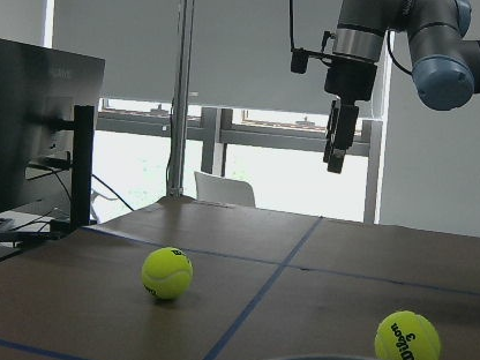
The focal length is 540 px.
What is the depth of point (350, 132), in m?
0.778
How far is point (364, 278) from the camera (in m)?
0.876
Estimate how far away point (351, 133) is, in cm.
77.9
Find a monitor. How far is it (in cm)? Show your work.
Position in the image: (28, 89)
Edges: (17, 208), (40, 46)
Span in pixels = sqrt((40 - 17)^2 + (208 - 46)^2) = 164 px
Physical span: about 32.0 cm
Depth = focal length * physical span / span in pixels = 540 * 32.0 / 164 = 105.4 cm
